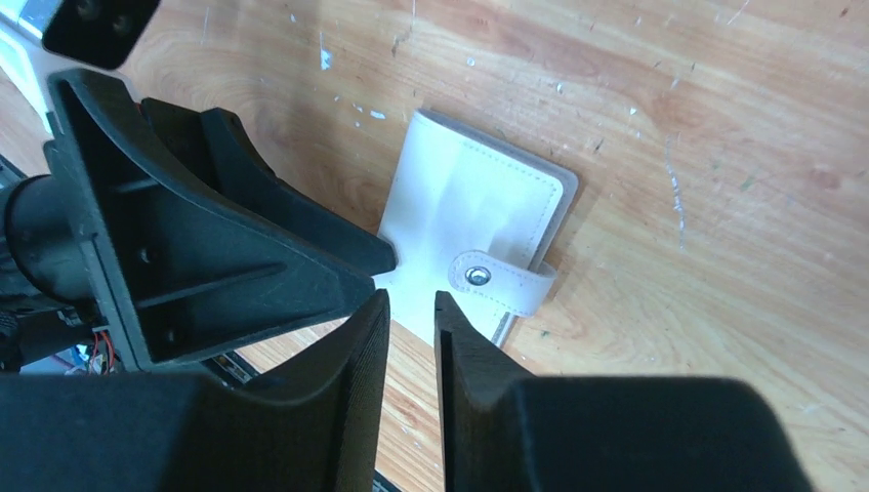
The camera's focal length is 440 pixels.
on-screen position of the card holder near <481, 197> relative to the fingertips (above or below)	above
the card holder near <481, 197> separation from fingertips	5.8 cm
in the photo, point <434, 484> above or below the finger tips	below
